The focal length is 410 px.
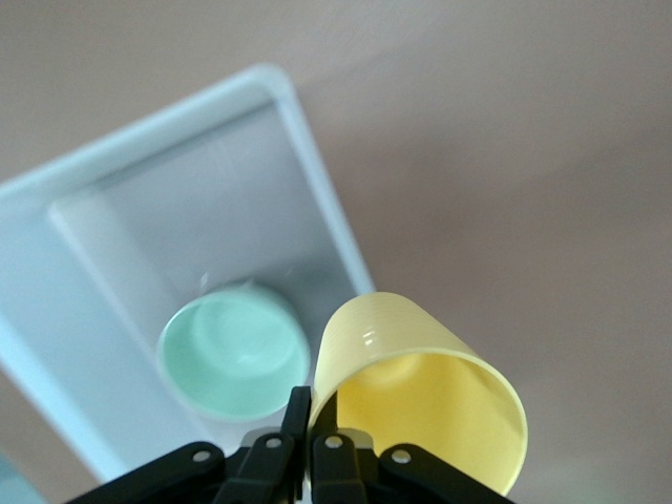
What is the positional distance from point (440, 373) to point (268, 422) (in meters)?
0.26

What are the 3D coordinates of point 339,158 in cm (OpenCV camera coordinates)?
(0.0, -7.7, 32.0)

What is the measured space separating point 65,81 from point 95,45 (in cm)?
3.5

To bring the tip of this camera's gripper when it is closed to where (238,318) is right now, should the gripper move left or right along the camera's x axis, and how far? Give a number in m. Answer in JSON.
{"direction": "left", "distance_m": 0.080}

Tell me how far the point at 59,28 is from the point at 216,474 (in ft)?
1.07

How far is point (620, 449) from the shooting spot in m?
0.44

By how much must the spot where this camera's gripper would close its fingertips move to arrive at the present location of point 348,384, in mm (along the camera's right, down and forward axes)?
(15, 3, 43)

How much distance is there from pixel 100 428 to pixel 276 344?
204 mm

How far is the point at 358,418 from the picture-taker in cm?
19.1

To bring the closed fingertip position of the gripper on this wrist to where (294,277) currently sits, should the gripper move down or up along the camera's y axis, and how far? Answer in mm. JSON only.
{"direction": "up", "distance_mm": 44}

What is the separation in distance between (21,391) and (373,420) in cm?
38.2

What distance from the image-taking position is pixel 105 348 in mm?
373

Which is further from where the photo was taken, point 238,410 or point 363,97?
point 238,410

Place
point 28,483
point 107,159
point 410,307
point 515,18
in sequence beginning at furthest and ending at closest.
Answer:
point 28,483 → point 107,159 → point 515,18 → point 410,307

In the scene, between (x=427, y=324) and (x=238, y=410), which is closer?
(x=427, y=324)

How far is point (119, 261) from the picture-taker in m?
0.34

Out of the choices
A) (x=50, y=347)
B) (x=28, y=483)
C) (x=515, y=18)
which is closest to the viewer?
(x=515, y=18)

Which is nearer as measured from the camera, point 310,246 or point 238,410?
point 310,246

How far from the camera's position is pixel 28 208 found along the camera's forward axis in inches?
12.84

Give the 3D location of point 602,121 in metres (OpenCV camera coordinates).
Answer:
(0.206, -0.106, 0.316)

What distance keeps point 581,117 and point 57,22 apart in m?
0.39

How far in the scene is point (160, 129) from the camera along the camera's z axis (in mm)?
308

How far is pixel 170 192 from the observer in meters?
0.33

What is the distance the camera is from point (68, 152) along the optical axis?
0.31 m

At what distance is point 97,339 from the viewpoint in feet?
1.21

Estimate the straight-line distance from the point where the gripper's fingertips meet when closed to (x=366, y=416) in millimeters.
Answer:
42

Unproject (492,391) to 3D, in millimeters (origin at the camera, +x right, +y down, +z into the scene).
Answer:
(63, 55, 165)
